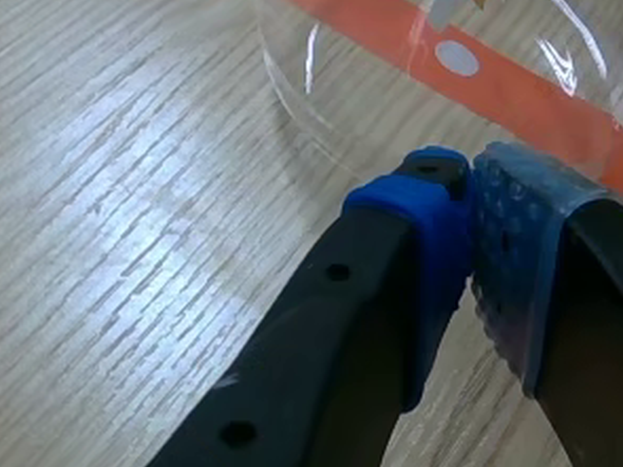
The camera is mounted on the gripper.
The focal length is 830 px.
1. How far apart, point to point, are point (552, 288) and point (465, 77), in mm?
~107 mm
2. Need depth of point (465, 77) from the camera. Use mm.
Estimated at 199 mm.
3. So how far is point (484, 258) from point (617, 9), in mm?
About 128 mm apart.
4. Figure out whether point (617, 9) or point (279, 263) is nearer the camera.
It looks like point (279, 263) is nearer.
5. Point (484, 258) and point (13, 125): which one is nearer to the camera?
Point (484, 258) sits closer.
6. If I drew a straight line from point (11, 68) to point (279, 263), how long would it be, in mm?
Somewhere around 81 mm.
7. Which lies at the greater depth: point (11, 68) or point (552, 288)?
Point (11, 68), I'd say.
